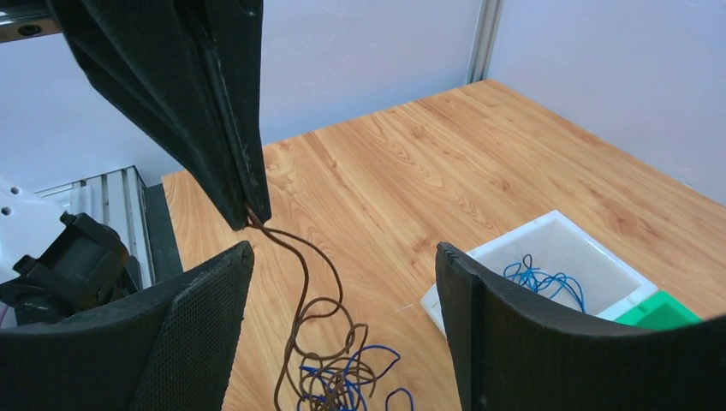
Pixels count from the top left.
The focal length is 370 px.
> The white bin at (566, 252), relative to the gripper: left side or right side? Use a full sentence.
Relative to my fingers, the white bin at (566, 252) is on my right.
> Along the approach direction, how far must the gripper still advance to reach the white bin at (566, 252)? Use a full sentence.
Along where the gripper points, the separation between its tips and the white bin at (566, 252) is 14.0 centimetres.
